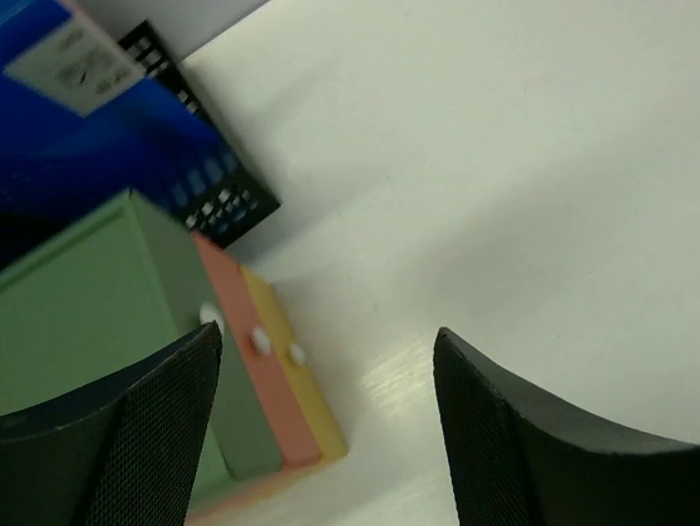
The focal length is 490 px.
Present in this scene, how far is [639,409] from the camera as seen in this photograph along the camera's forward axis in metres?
0.384

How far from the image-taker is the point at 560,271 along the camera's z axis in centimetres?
43.3

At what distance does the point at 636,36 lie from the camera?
1.585 feet

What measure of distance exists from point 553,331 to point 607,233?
0.101 meters

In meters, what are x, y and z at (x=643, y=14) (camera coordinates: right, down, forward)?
(0.290, -0.246, 0.489)

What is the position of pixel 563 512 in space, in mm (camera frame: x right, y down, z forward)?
(27, 31, 60)

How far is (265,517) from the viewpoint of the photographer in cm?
43.4

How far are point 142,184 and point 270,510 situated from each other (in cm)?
32.2

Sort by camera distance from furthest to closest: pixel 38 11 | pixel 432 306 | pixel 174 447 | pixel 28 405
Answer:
pixel 432 306, pixel 28 405, pixel 38 11, pixel 174 447

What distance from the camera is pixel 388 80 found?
0.546m

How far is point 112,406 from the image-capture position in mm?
83

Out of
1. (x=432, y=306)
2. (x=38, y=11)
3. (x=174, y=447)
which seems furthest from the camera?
(x=432, y=306)

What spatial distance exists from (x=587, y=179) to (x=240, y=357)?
1.144ft

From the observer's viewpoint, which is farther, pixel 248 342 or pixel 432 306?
pixel 432 306

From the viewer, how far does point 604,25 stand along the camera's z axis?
0.496 metres

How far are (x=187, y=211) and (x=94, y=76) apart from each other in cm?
16.6

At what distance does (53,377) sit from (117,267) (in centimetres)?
7.3

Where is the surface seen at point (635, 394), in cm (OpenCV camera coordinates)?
(22.9, 10.5, 38.8)

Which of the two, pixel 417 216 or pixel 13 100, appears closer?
pixel 13 100

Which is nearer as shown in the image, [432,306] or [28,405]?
[28,405]

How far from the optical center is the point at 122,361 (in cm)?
26.7

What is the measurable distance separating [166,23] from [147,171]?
0.262 m

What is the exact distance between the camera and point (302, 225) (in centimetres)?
51.8
